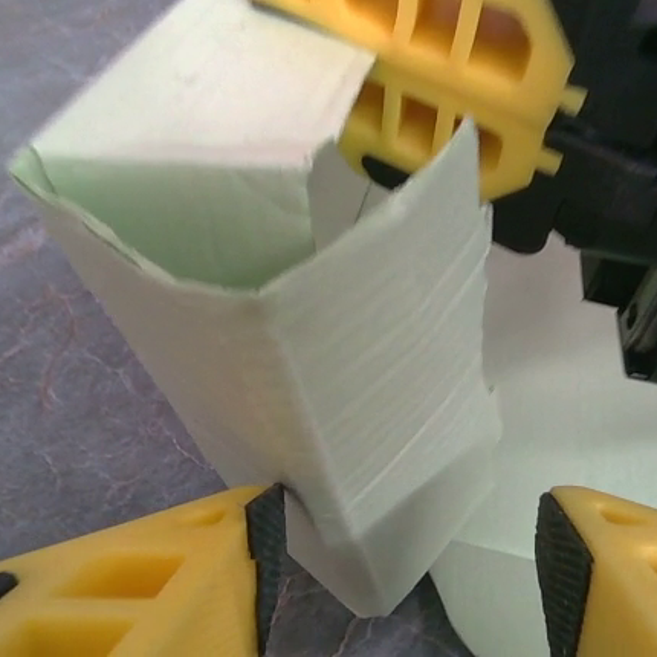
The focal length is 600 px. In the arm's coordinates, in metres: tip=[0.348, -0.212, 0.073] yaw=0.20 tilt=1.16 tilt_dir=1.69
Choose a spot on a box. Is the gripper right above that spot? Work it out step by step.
Box: pixel (367, 321)
Spot straight below the gripper: (387, 571)
Error right in the image ≈ -0.010 m
Error up in the image ≈ 0.014 m
Image right, in the arm's axes = (cos(yaw), sin(yaw)) = (cos(0.20), sin(0.20)) = (0.980, 0.199)
Image up, in the arm's axes = (-sin(yaw), cos(yaw)) = (-0.199, 0.980)
Move = error right × image right + error up × image up = -0.010 × (0.980, 0.199) + 0.014 × (-0.199, 0.980) = (-0.013, 0.012) m
Goal = tip + move = (0.348, -0.212) + (-0.013, 0.012) = (0.335, -0.200) m
Length of the move = √((-0.013)² + 0.012²) = 0.018 m
Lined up (within 0.02 m)? 0.018 < 0.02, so yes
